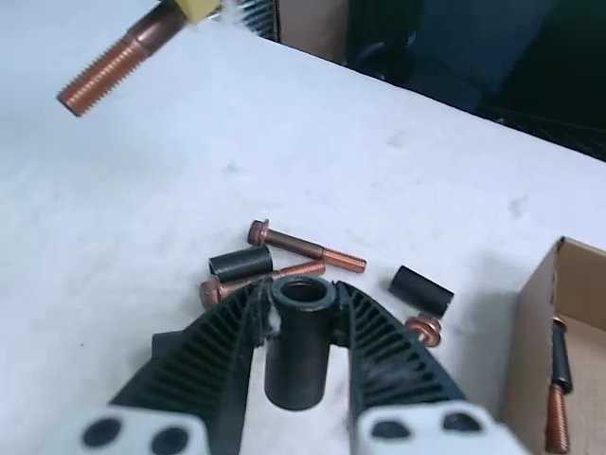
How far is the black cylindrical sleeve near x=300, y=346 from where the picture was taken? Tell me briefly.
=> Estimated at 12.2 centimeters.
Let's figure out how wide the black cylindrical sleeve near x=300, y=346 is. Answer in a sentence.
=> It measures about 1.8 centimeters.
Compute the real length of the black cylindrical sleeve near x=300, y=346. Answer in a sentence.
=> My estimate is 4.1 centimeters.
